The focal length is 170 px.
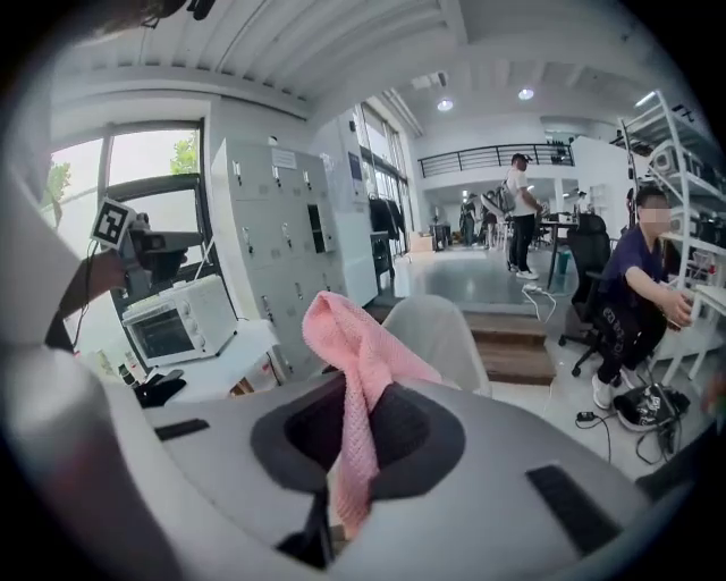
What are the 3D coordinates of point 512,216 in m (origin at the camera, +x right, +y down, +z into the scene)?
(1.972, -0.947, 1.742)

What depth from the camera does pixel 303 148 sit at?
1639mm

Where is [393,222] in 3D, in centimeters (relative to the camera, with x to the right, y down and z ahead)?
(53.4, -115.3, 291.3)

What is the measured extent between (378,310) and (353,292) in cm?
38.5

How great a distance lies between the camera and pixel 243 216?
2.886 ft

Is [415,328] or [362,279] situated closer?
[415,328]

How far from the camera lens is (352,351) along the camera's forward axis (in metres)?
0.11

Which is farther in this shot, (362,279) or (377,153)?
(377,153)

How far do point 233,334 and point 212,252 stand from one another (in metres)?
1.08

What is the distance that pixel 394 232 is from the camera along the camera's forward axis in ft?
9.64

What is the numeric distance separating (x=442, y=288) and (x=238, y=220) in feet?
6.88

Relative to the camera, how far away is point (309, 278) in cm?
133.6

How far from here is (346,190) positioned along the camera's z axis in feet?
7.59

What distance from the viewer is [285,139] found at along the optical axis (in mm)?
1427

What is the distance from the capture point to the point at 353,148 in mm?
2396

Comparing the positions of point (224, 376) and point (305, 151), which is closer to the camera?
point (224, 376)

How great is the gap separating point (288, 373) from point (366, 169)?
12.636 ft

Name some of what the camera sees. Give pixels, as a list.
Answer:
- pink cloth [354, 373]
